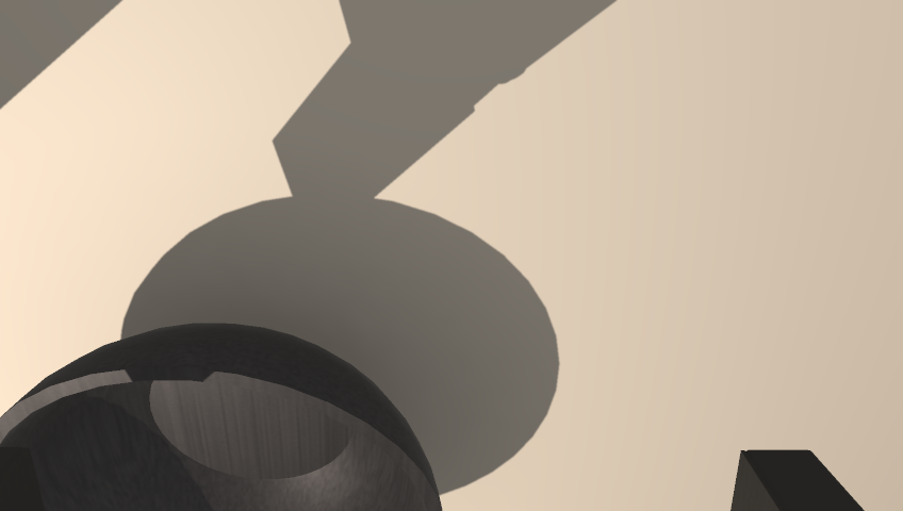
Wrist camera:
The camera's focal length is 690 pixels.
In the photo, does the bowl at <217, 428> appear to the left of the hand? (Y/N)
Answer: Y.
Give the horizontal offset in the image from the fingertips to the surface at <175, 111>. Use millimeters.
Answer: 43mm to the left.
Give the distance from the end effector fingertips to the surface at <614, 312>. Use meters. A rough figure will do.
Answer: Approximately 0.08m.
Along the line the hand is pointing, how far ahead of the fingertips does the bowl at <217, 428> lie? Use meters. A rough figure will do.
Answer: Approximately 0.07m.
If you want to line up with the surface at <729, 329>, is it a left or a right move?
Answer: Right.
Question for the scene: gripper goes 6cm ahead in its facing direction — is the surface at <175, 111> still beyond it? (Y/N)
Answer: N.
